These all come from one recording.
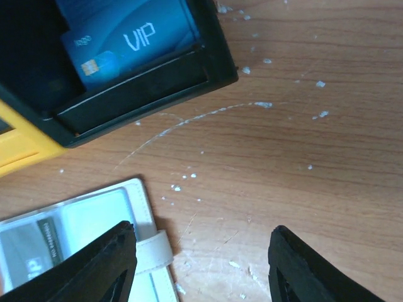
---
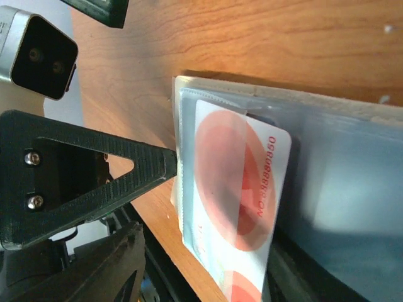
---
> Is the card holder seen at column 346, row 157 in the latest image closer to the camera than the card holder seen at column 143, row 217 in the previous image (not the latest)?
Yep.
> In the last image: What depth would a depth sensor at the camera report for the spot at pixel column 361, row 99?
Approx. 6.6 cm.
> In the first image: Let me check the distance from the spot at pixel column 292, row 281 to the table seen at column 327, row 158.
Approx. 9.2 cm.
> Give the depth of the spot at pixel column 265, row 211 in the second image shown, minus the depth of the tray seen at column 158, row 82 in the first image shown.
-5.1 cm.
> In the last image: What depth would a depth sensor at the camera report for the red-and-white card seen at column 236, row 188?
Approx. 9.3 cm.
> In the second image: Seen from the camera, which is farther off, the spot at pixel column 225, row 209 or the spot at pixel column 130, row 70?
The spot at pixel column 130, row 70.
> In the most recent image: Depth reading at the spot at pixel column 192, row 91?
Approx. 10.8 cm.
